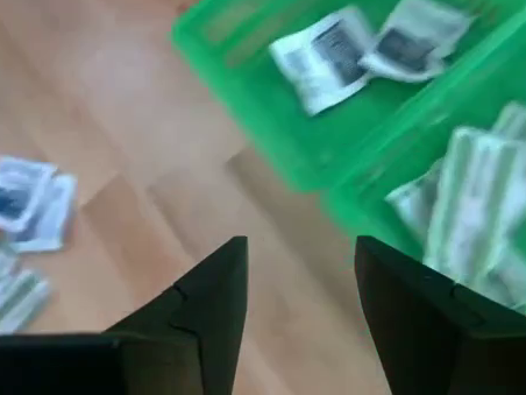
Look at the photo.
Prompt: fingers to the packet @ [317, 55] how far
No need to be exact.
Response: 15 cm

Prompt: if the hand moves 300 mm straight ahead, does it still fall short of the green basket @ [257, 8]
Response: Nope

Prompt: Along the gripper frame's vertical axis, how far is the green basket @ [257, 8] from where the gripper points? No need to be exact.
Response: 7 cm up

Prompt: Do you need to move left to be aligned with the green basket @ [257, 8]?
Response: Yep

